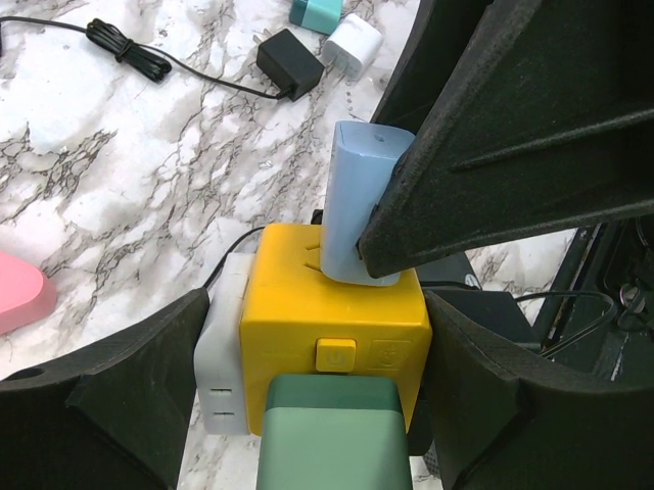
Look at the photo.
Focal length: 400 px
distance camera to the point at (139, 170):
0.302 metres.
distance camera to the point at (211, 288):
0.294 metres.
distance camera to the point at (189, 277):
0.292 metres.
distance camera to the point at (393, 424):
0.112 metres.
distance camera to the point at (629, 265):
0.406 metres.
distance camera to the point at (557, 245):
0.397 metres.
